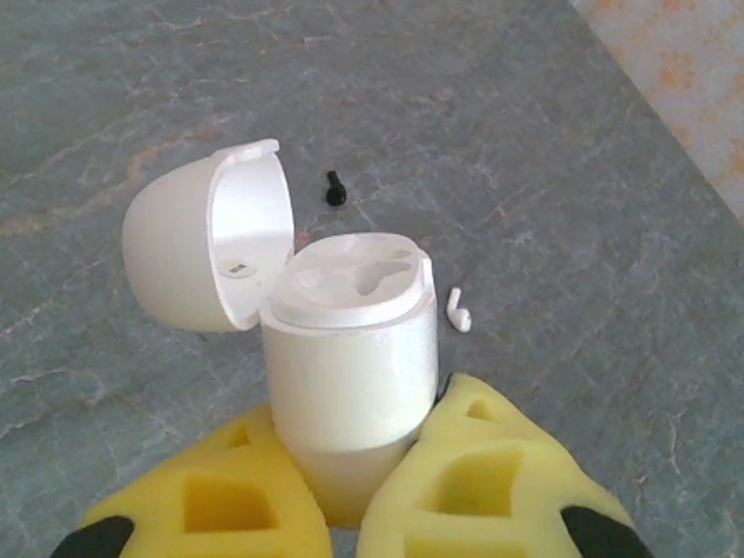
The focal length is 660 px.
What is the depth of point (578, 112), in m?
0.70
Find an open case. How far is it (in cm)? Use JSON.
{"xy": [349, 356], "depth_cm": 7.0}
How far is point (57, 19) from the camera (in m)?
0.45
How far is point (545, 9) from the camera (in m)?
0.83
